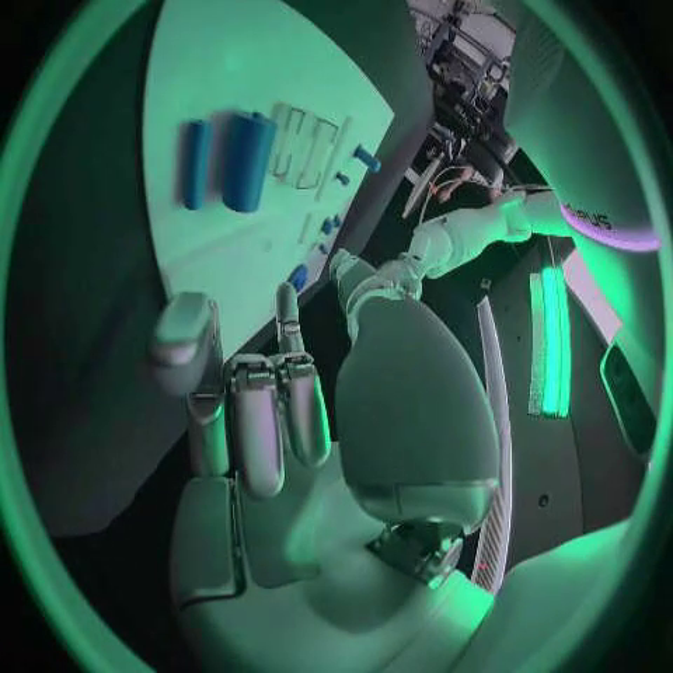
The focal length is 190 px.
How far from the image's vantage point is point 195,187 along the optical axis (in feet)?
0.298

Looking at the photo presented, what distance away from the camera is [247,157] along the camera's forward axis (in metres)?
0.099

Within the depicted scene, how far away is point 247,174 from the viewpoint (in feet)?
0.350

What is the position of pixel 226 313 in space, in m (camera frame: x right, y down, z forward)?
(-0.145, -0.025, 0.235)

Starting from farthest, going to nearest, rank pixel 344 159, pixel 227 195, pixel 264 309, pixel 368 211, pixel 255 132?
pixel 368 211 > pixel 264 309 > pixel 344 159 > pixel 227 195 > pixel 255 132

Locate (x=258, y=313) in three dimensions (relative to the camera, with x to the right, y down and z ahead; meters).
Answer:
(-0.135, -0.034, 0.332)

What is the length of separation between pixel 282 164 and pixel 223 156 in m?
0.059

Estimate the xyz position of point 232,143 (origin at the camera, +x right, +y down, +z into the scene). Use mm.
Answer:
(-70, -108, 94)

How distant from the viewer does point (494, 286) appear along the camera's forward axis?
217.7 centimetres

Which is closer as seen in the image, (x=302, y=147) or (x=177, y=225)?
(x=177, y=225)

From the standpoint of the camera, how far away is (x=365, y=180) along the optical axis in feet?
1.188

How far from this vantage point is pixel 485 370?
1996 mm

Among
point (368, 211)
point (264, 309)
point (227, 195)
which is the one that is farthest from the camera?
point (368, 211)

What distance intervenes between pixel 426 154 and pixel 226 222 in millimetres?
1764

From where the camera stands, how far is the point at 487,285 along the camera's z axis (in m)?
2.250

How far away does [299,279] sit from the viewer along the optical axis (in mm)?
361

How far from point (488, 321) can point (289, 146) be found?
3064mm

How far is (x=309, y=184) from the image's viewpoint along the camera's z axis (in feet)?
0.625

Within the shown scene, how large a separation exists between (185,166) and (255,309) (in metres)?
0.240

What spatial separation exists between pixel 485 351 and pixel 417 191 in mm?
1927

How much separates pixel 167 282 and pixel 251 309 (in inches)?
6.85

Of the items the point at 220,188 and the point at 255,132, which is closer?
the point at 255,132

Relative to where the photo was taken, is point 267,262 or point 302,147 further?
point 267,262
